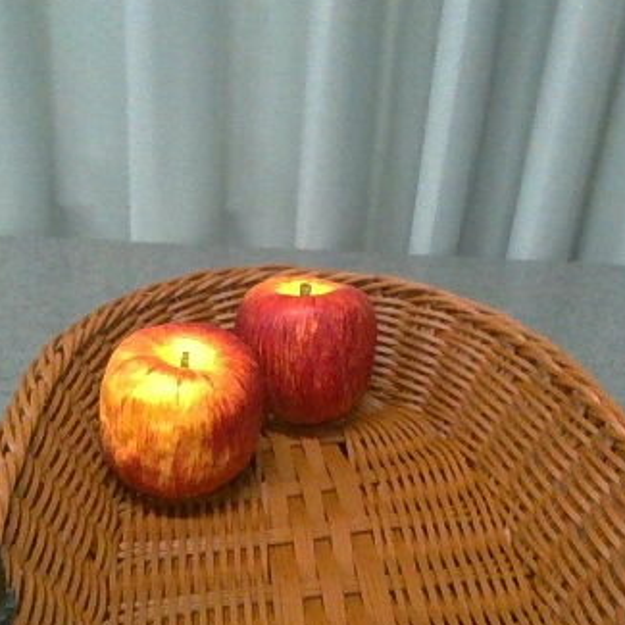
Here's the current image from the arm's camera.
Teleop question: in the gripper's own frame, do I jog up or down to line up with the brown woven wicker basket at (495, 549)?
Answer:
down
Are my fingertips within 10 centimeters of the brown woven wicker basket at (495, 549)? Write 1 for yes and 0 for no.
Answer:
0
